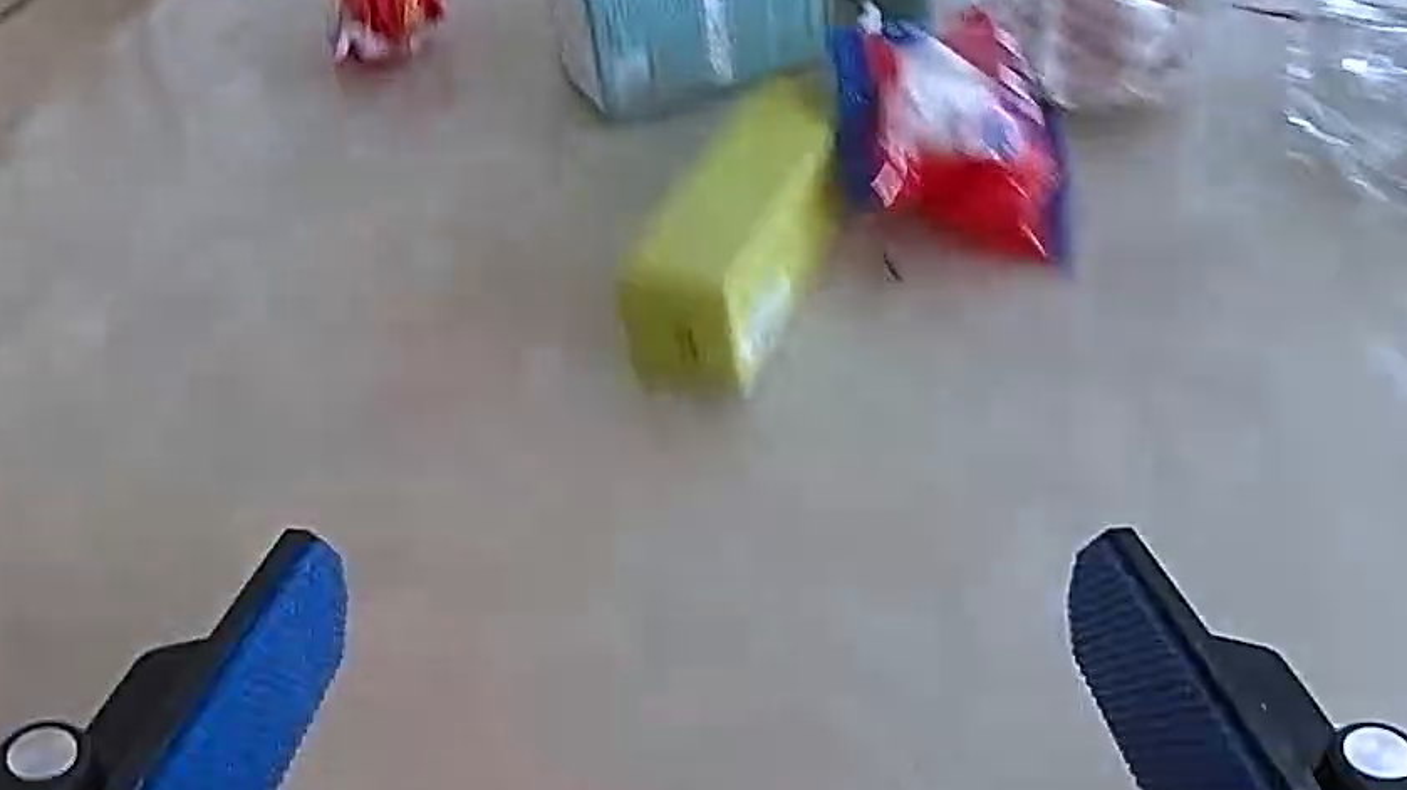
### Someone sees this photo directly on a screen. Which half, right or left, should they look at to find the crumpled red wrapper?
Left

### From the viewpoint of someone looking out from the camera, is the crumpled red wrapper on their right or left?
Left

